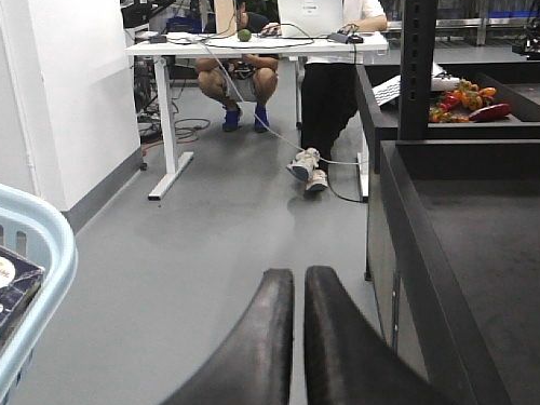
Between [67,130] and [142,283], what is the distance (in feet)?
2.58

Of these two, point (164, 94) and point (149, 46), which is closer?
point (149, 46)

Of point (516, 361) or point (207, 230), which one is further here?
point (207, 230)

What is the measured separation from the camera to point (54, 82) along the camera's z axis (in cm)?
219.3

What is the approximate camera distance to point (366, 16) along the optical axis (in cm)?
274.0

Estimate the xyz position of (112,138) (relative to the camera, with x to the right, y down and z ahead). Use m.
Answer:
(-0.799, -0.326, 2.752)

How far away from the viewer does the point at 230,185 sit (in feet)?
9.28

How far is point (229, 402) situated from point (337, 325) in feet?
0.09

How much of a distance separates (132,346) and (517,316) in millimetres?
1308

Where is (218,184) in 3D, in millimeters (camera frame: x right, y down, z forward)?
(-274, -98, 2849)

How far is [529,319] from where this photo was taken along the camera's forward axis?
0.58m

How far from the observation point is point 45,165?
2.26 m

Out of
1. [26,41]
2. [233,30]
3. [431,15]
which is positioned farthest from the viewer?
[233,30]

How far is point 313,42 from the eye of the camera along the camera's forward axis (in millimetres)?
2470

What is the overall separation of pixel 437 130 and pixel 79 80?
72.05 inches

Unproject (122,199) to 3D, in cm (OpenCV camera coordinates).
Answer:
(-73.2, -1.8, 270.1)

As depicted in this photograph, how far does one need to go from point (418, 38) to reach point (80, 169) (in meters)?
1.87

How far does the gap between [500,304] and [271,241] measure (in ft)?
5.41

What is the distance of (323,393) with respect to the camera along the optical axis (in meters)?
0.08

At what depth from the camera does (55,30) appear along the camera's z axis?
7.168ft

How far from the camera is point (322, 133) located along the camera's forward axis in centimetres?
286.5

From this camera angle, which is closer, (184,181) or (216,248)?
(216,248)

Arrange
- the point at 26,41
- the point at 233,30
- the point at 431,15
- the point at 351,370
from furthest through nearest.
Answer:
the point at 233,30 > the point at 26,41 > the point at 431,15 > the point at 351,370
